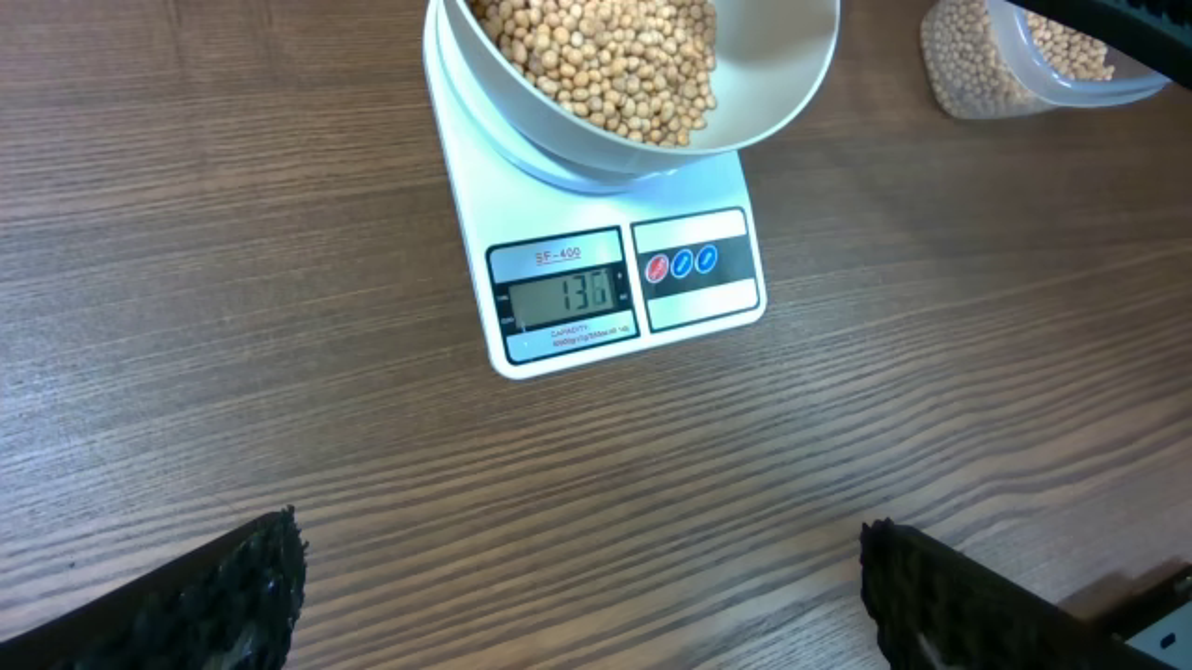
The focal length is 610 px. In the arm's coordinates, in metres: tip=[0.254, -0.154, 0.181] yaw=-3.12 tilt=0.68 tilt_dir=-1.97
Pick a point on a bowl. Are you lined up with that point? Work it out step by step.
Bowl: at (775, 34)
Spot straight below the gripper: (466, 470)
Offset right in the image: about 0.123 m
Offset up in the image: about 0.198 m
Image right, in the arm's axes = (cos(yaw), sin(yaw)) = (cos(-3.12), sin(-3.12)) = (-1.000, -0.022)
Image up, in the arm's axes = (-sin(yaw), cos(yaw)) = (0.022, -1.000)
Move = offset right * image right + offset up * image up = 0.123 * (-1.000, -0.022) + 0.198 * (0.022, -1.000) = (-0.119, -0.201) m
Target = tip + move = (0.254, -0.154) + (-0.119, -0.201) = (0.135, -0.355) m
Length of the move = sqrt((-0.119)^2 + (-0.201)^2) = 0.234 m
Lined up (within 0.02 m)? 0.234 >= 0.02, so no
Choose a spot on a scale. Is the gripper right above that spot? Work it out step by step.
Scale: at (615, 259)
Spot straight below the gripper: (466, 470)
Offset right in the image: about 0.065 m
Offset up in the image: about 0.100 m
Image right, in the arm's axes = (cos(yaw), sin(yaw)) = (cos(-3.12), sin(-3.12)) = (-1.000, -0.022)
Image up, in the arm's axes = (-sin(yaw), cos(yaw)) = (0.022, -1.000)
Move = offset right * image right + offset up * image up = 0.065 * (-1.000, -0.022) + 0.100 * (0.022, -1.000) = (-0.063, -0.101) m
Target = tip + move = (0.254, -0.154) + (-0.063, -0.101) = (0.191, -0.255) m
Length of the move = sqrt((-0.063)^2 + (-0.101)^2) = 0.119 m
Lined up (within 0.02 m)? 0.119 >= 0.02, so no
